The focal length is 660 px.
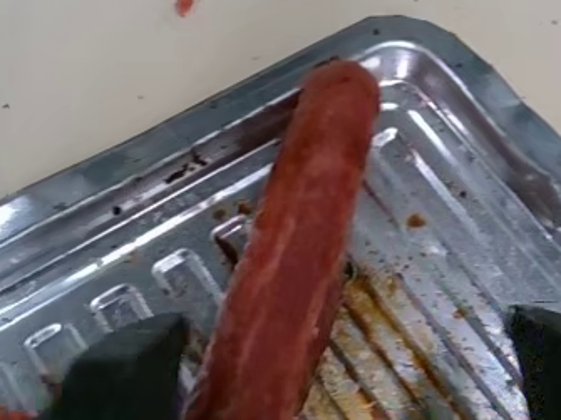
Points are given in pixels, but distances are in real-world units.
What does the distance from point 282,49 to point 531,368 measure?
3.94 inches

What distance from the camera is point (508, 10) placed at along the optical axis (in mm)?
172

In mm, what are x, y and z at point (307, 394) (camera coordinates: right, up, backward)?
(5, -34, -121)

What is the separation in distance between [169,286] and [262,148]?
3.6 cm

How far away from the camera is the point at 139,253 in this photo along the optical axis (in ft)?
0.444

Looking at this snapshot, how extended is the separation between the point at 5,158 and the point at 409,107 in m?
0.089

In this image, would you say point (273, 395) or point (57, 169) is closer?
point (273, 395)

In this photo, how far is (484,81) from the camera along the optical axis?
0.149 meters

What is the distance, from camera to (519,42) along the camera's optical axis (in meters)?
0.167

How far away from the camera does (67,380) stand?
7.8 centimetres

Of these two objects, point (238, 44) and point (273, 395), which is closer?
point (273, 395)

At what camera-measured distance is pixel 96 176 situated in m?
0.137

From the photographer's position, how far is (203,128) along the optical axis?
14.2 cm

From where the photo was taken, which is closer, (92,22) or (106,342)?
(106,342)

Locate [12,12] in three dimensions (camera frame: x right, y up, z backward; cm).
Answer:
(-6.4, 4.7, -16.9)

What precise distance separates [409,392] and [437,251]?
3.0 cm

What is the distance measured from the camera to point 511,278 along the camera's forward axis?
135mm

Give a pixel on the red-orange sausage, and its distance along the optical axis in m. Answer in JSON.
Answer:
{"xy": [272, 327], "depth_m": 0.107}
